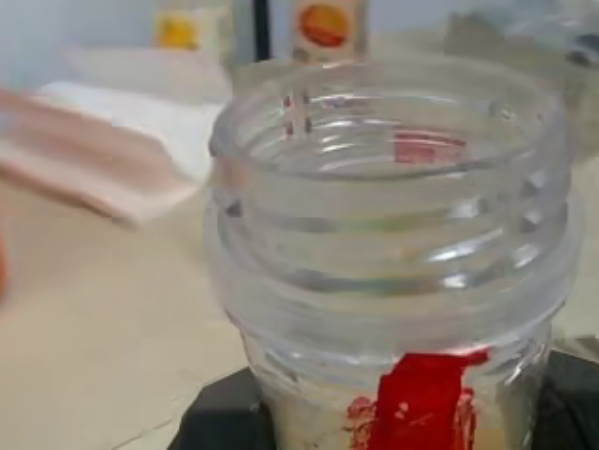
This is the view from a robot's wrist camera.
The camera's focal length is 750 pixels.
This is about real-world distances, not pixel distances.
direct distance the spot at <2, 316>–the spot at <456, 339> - 16 inches
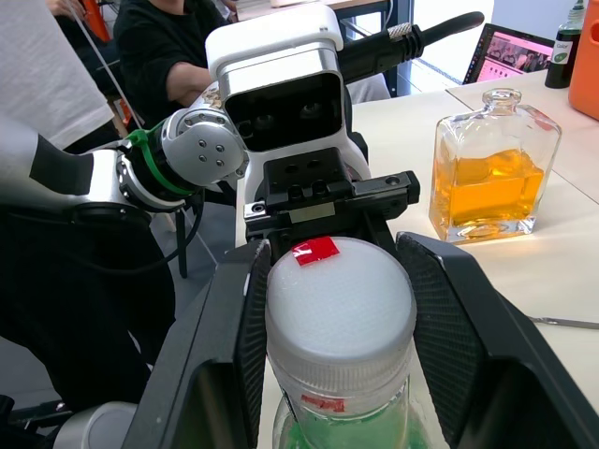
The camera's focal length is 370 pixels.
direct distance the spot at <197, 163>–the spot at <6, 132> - 5 inches
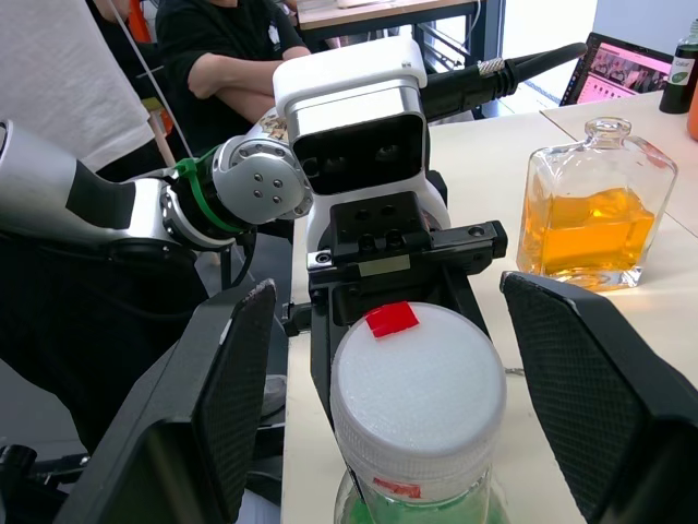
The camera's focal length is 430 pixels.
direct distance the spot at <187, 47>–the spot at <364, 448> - 41 inches
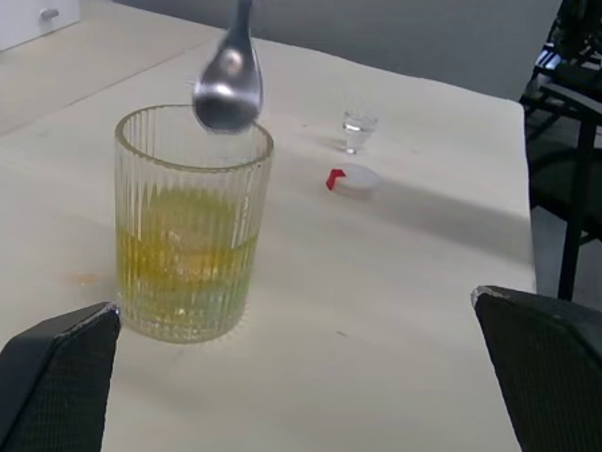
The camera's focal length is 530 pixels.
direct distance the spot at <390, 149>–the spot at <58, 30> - 17 inches
